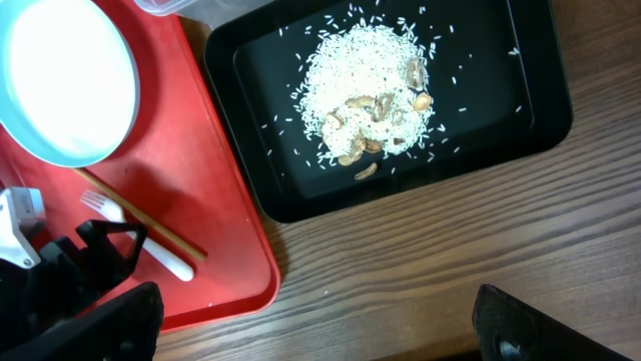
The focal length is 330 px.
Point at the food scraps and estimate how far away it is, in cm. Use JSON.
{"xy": [370, 95], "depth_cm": 30.1}
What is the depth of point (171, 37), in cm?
32.5
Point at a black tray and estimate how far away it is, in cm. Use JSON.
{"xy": [542, 100], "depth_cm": 27.2}
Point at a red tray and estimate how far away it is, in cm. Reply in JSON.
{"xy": [216, 210], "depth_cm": 36.1}
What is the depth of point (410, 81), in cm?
29.4
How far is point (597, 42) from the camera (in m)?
0.266
